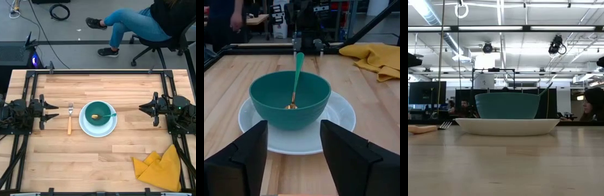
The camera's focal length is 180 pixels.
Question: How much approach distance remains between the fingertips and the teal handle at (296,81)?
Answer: 27 centimeters

